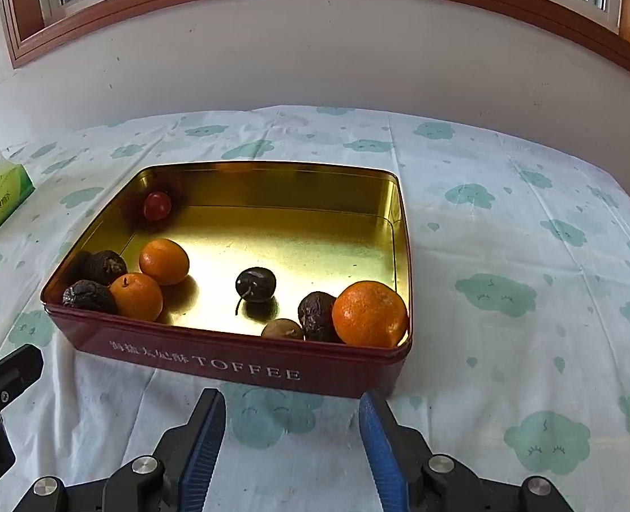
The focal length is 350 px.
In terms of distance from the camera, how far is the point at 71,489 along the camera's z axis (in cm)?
5.5

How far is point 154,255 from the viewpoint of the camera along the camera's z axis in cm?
23.5

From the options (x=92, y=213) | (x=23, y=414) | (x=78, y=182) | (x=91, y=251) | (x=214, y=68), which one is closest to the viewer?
(x=23, y=414)

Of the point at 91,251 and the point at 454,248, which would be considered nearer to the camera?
the point at 91,251

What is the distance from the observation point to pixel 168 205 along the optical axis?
1.029ft

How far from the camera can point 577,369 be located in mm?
196

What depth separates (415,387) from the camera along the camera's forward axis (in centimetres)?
19.3

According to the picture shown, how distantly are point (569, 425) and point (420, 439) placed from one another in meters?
0.17

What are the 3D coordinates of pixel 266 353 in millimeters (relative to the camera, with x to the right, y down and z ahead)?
(-24, 48, 166)

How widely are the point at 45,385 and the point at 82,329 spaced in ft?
0.21

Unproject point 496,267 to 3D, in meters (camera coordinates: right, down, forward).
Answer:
(0.156, 0.005, 0.272)

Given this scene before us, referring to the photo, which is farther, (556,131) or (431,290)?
(556,131)

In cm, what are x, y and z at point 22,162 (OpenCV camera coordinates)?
(-59.8, -22.8, 52.3)

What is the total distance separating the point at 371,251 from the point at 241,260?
104 millimetres

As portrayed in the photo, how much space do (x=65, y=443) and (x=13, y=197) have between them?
412mm

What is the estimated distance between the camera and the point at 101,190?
1.238ft

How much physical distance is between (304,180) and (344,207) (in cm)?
4.3

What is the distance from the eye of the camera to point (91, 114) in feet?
2.29

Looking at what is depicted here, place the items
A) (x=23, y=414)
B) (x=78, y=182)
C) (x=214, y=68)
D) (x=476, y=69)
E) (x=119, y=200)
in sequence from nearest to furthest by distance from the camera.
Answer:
(x=23, y=414) → (x=119, y=200) → (x=78, y=182) → (x=476, y=69) → (x=214, y=68)

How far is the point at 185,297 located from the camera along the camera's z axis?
0.24 m

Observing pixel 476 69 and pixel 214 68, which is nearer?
pixel 476 69

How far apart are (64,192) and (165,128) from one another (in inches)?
7.86

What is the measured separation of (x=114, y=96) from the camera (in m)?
0.67
